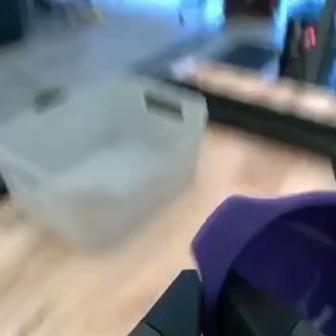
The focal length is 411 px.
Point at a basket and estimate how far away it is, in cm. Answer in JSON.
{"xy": [97, 163], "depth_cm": 47.2}
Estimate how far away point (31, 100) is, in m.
2.490
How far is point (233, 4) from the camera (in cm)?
291.6
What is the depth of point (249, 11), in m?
2.865
